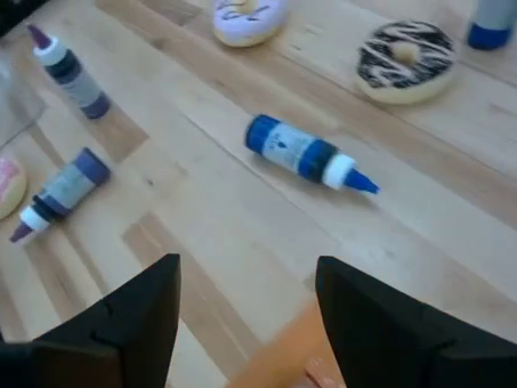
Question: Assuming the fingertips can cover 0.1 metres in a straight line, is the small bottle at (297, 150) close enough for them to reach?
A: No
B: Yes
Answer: A

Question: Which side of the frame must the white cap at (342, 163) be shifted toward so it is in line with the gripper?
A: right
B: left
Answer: B

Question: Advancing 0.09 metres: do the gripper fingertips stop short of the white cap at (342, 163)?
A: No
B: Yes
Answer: B

